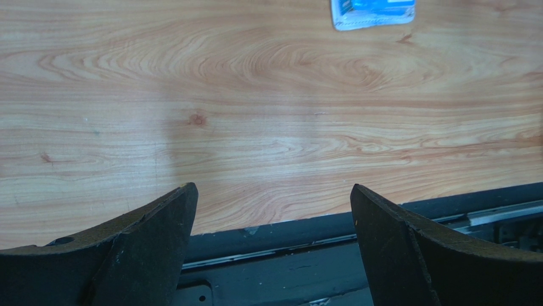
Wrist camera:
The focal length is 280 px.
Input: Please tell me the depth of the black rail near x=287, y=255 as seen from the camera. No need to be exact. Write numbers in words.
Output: Twelve inches.
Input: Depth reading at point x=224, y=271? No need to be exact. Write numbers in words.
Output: Eleven inches.
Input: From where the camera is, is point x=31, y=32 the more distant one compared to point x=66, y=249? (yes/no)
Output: Yes.
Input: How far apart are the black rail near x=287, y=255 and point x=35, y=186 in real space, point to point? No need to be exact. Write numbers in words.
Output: Ten inches.
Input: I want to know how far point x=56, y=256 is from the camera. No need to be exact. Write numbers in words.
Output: Two inches.
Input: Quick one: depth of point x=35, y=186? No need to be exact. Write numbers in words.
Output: Nine inches.
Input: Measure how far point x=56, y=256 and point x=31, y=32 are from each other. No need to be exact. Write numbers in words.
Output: Ten inches.
